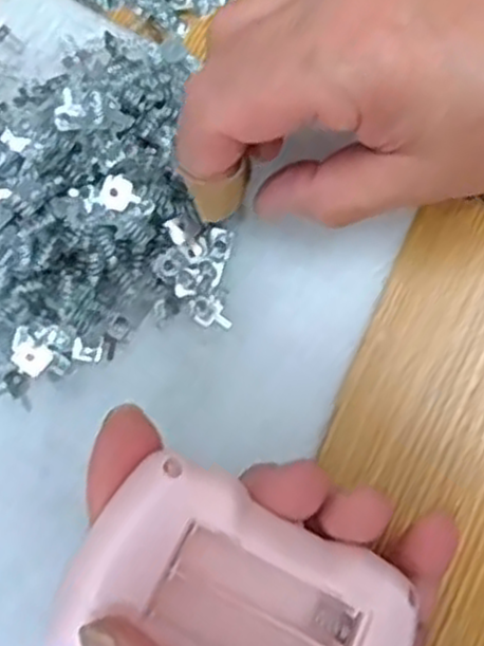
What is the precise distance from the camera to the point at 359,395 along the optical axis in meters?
0.268

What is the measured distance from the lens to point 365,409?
0.874 feet

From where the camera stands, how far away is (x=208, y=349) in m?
0.269

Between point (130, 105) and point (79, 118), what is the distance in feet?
0.061

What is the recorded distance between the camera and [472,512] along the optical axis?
259 mm

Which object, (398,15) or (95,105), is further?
(95,105)

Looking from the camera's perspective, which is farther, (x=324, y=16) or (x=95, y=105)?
(x=95, y=105)

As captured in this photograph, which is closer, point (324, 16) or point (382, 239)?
point (324, 16)

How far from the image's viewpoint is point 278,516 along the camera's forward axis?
0.720 ft

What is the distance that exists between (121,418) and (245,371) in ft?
0.182

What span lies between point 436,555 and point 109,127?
6.51 inches

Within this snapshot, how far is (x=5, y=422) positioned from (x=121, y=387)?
3.7 centimetres

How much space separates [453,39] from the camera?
7.53 inches

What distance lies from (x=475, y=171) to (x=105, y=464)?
0.417 ft

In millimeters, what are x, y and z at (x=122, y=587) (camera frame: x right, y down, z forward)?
(-26, 59, 201)

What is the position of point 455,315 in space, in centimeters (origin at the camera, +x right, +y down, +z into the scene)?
(7.5, -0.2, 27.3)

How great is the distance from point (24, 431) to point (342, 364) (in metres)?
0.104

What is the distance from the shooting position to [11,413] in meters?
0.273

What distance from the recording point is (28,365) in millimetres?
264

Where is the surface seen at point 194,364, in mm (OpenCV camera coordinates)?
(-15, 12, 268)

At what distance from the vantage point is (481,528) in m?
0.258
